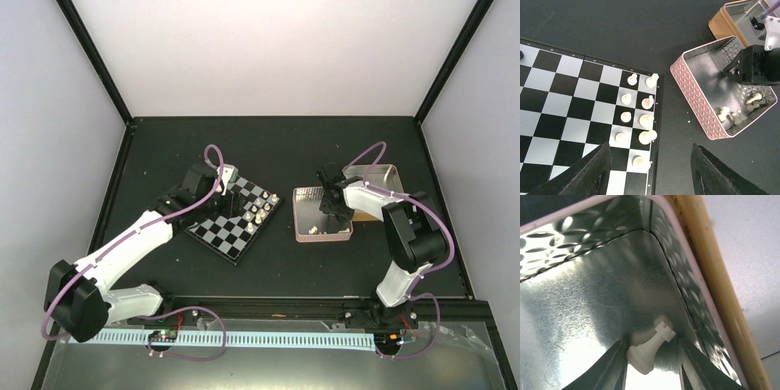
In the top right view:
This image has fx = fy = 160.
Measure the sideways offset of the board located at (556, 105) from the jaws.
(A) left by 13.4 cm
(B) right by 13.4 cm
(A)
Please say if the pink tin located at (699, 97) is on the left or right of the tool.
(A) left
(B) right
(B)
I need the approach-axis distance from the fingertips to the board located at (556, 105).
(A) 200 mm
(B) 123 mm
(B)
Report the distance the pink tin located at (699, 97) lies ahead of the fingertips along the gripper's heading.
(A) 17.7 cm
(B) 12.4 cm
(A)
